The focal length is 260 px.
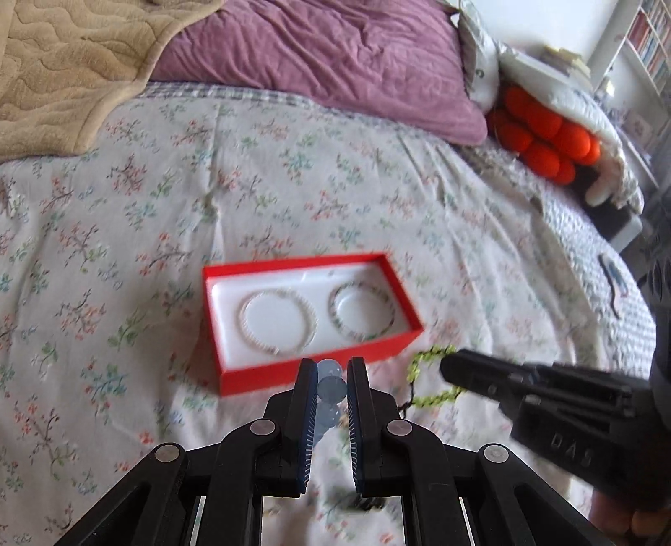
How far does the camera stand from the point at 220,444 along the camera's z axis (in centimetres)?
7.0

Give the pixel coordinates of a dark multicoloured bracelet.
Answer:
[361,310]

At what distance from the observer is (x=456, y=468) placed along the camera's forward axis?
6.7cm

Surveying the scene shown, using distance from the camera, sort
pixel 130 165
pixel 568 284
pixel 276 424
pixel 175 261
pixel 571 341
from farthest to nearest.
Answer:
pixel 568 284 > pixel 571 341 > pixel 130 165 > pixel 175 261 > pixel 276 424

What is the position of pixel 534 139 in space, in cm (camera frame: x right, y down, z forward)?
(58.0, -41.6, 68.3)

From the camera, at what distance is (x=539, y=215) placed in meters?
0.500

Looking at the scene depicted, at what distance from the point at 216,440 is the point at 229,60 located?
2.026ft

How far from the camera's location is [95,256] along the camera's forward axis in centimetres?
24.7

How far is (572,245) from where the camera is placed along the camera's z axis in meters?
0.499

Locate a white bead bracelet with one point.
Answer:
(277, 322)

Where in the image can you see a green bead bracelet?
(436, 376)

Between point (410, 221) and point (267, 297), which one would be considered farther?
point (410, 221)

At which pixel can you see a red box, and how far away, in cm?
[262, 376], 21.9 cm

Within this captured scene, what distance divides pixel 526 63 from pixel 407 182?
657 mm

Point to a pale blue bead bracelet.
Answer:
[331, 388]

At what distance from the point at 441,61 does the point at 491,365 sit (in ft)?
2.520

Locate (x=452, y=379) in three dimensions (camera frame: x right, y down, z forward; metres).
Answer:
(0.067, 0.056, 0.160)

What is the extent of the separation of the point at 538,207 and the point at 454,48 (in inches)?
19.64

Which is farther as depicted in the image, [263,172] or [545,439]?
[263,172]

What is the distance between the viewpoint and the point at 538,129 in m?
0.646

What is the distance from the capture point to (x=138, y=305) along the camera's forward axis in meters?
0.240

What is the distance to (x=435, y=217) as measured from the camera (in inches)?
17.94
